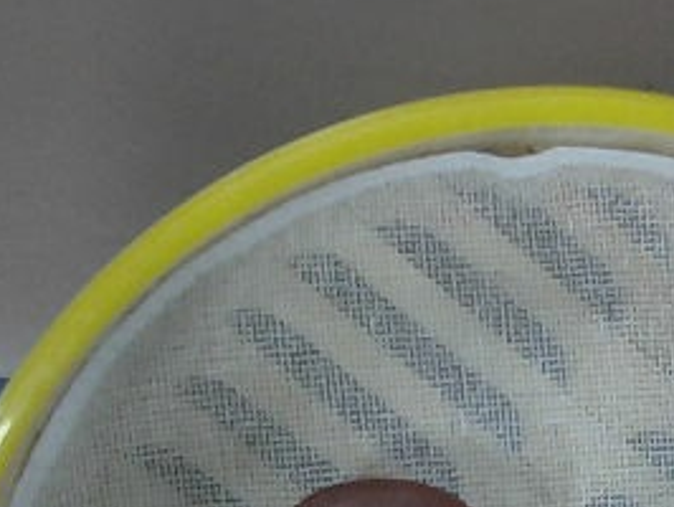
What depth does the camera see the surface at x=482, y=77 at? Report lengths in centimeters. 31.6 centimeters.
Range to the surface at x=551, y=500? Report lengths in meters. 0.223 meters.
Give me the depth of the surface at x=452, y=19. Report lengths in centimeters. 31.7 centimeters.
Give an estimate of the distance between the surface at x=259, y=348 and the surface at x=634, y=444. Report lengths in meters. 0.075 meters.
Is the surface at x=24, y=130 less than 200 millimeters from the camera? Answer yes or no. No.
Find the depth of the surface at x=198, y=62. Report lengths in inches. 12.6 inches.
